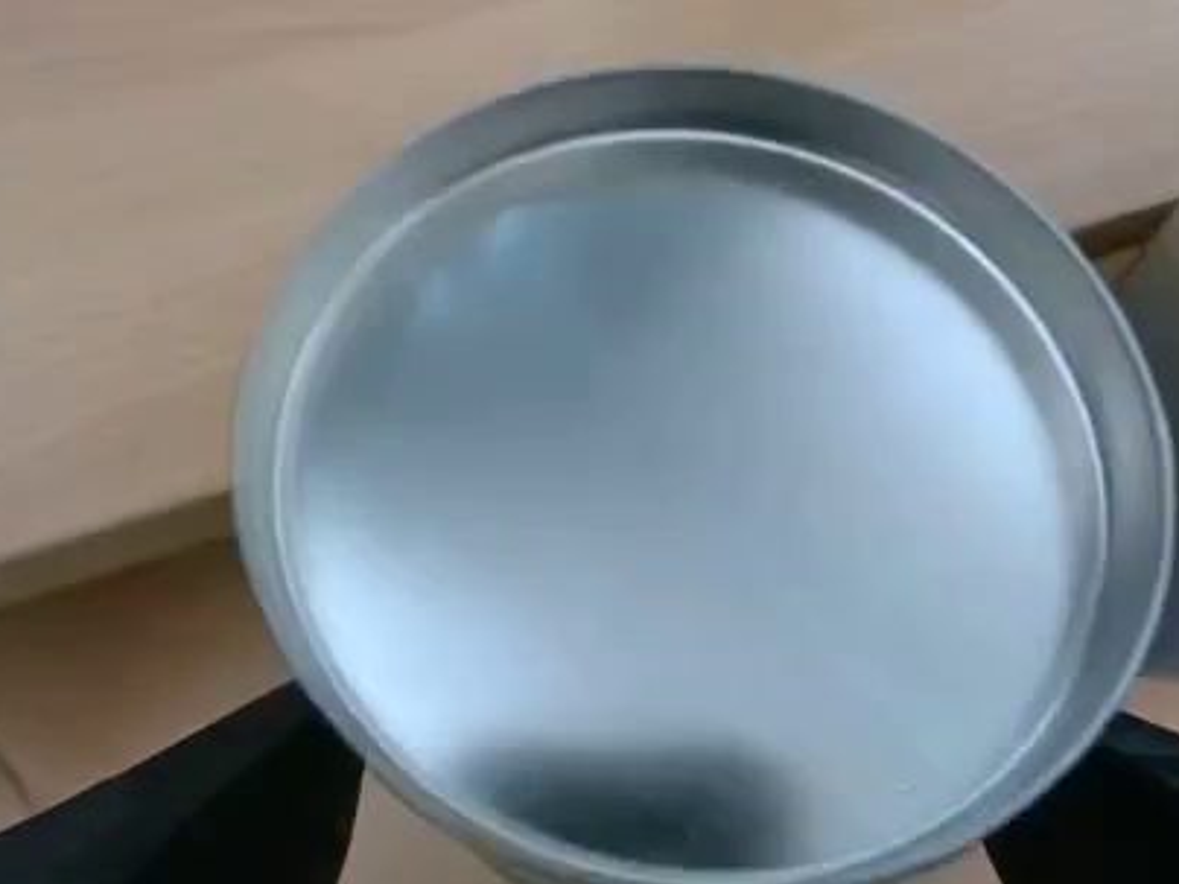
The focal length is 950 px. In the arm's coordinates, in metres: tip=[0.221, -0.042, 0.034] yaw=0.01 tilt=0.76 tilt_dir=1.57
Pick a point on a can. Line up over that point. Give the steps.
Can: at (698, 465)
Spot straight below the gripper: (674, 693)
Error right in the image ~ -0.001 m
Error up in the image ~ 0.012 m
Image right, in the arm's axes = (cos(yaw), sin(yaw)) = (cos(0.01), sin(0.01)) = (1.000, 0.010)
Image up, in the arm's axes = (-sin(yaw), cos(yaw)) = (-0.010, 1.000)
Move = error right * image right + error up * image up = -0.001 * (1.000, 0.010) + 0.012 * (-0.010, 1.000) = (-0.001, 0.012) m
Target = tip + move = (0.221, -0.042) + (-0.001, 0.012) = (0.220, -0.030) m
Distance to move = sqrt((-0.001)**2 + 0.012**2) = 0.012 m
Lined up already (within 0.02 m)? 0.012 < 0.02, so yes
